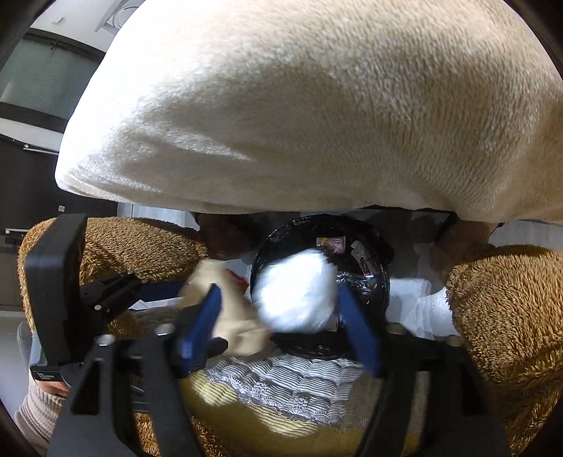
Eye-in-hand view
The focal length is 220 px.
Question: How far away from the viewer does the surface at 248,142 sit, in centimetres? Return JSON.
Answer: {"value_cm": 8.0}

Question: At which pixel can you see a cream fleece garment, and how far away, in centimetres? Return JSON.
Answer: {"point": [282, 105], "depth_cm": 5.7}

